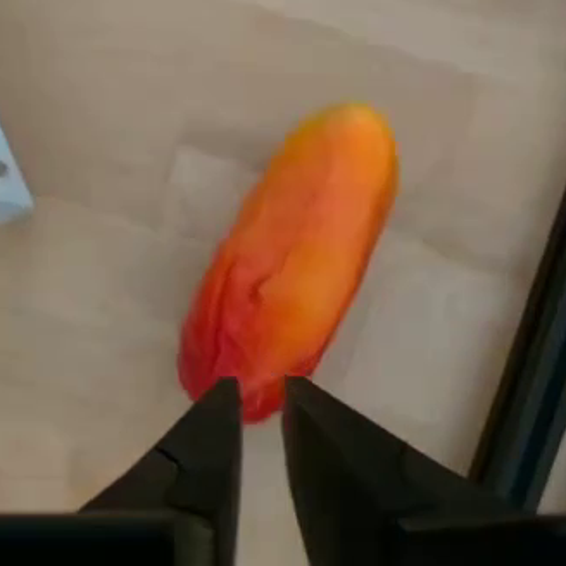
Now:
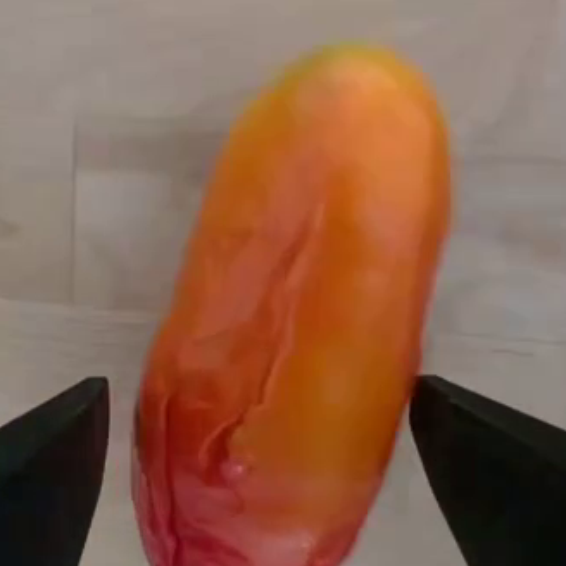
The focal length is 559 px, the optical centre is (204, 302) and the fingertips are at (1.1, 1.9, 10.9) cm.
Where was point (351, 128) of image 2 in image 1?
[350, 148]
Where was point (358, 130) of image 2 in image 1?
[354, 149]
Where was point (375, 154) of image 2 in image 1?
[359, 164]
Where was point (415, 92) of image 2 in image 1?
[385, 131]
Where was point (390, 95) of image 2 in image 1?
[375, 134]
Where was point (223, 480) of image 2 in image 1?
[257, 311]
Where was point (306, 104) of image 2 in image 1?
[329, 131]
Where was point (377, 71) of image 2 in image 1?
[369, 117]
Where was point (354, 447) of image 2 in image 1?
[328, 306]
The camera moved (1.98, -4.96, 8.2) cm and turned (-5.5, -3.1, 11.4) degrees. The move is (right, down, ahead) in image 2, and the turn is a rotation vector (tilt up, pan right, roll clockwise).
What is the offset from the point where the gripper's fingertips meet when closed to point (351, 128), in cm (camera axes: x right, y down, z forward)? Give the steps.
Match in image 1: (350, 148)
Lens distortion: small
Corrected for the turn = (350, 148) rotated by (5.5, 3.1, -11.4) degrees = (348, 55)
Parallax in y = 55 - 128 = -73 px
Pixels from centre = 55 - 302 = -247 px
Depth = (focal length · move down - pixels from centre · move ahead) / parallax = (559 · (-4.96) - (-247) · 8.2) / (-73) = (-2772.64 - (-2025.4)) / (-73) = -747.24 / (-73) = 10.2 cm
Right of the camera = (x - centre x) · depth / focal length = (351 - 204) · 10.2 / 559 = 2.7 cm
Down from the camera = (y - centre y) · depth / focal length = (128 - 302) · 10.2 / 559 = -3.2 cm
Offset = (right, down, depth) - fingertips = (2.7, -3.2, 10.2) - (1.1, 1.9, 10.9) = (1.6, -5.1, -0.7) cm
If I closed now, would that point be between the fingertips? no
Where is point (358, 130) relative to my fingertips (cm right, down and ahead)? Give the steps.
Match in image 1: (354, 149)
Lens distortion: small
Corrected for the turn = (354, 149) rotated by (5.5, 3.1, -11.4) degrees = (352, 56)
Parallax in y = 56 - 130 = -74 px
Pixels from centre = 56 - 302 = -246 px
Depth = (focal length · move down - pixels from centre · move ahead) / parallax = (559 · (-4.96) - (-246) · 8.2) / (-74) = (-2772.64 - (-2017.2)) / (-74) = -755.44 / (-74) = 10.2 cm
Right of the camera = (x - centre x) · depth / focal length = (358 - 204) · 10.2 / 559 = 2.8 cm
Down from the camera = (y - centre y) · depth / focal length = (130 - 302) · 10.2 / 559 = -3.1 cm
Offset = (right, down, depth) - fingertips = (2.8, -3.1, 10.2) - (1.1, 1.9, 10.9) = (1.7, -5.0, -0.7) cm
If I closed now, would that point be between the fingertips? no
